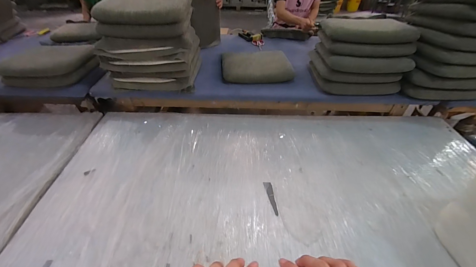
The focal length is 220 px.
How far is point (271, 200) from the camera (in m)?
0.929
